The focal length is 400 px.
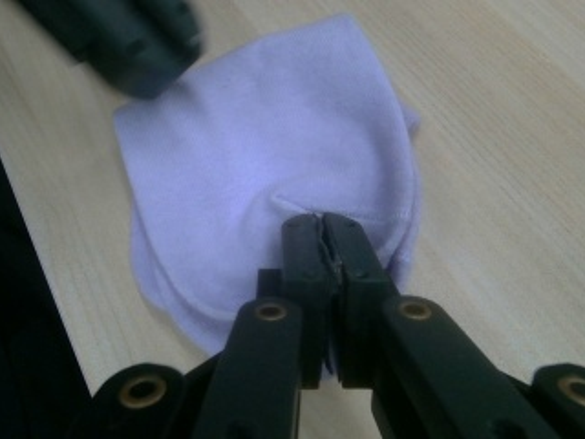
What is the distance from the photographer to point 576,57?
0.474 feet

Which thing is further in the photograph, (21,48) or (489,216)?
(21,48)

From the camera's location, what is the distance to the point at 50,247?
0.132m

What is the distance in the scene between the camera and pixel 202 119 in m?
0.108

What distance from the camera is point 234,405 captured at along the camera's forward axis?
0.048 metres

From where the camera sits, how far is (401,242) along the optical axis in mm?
95

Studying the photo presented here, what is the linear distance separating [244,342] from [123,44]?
0.248ft

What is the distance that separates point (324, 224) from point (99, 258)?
0.272ft

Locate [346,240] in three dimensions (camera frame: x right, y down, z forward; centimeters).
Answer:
(1.1, 0.4, 8.2)

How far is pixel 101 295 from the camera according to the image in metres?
0.126

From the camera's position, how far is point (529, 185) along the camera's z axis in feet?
0.425

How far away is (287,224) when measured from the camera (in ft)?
0.294

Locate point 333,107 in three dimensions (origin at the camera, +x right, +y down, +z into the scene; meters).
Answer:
(0.011, -0.029, 0.103)

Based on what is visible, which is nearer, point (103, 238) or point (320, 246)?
point (320, 246)

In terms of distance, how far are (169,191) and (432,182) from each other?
0.084m

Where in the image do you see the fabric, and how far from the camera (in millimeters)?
[260,138], 106 millimeters

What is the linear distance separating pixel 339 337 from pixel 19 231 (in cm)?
26.9

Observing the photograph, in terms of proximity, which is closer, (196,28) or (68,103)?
(196,28)
